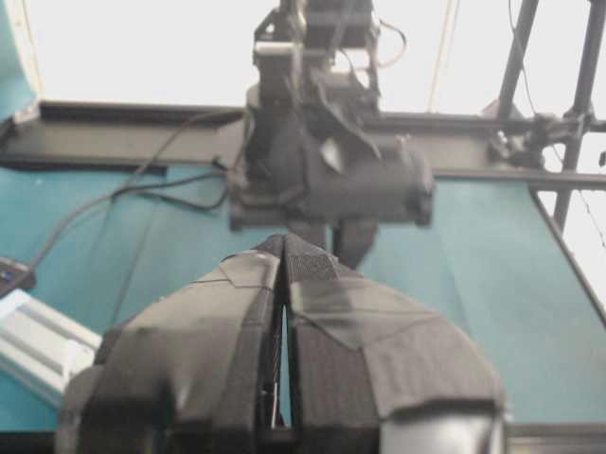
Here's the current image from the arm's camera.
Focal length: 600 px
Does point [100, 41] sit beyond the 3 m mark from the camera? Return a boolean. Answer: False
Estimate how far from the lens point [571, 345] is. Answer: It's 56.1 cm away.
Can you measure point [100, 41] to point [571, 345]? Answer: Straight line: 128.0 cm.
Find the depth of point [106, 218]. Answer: 70.1 cm.
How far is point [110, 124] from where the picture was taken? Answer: It's roughly 89.7 cm from the lens.
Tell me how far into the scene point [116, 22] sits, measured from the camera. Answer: It's roughly 143.3 cm from the lens.
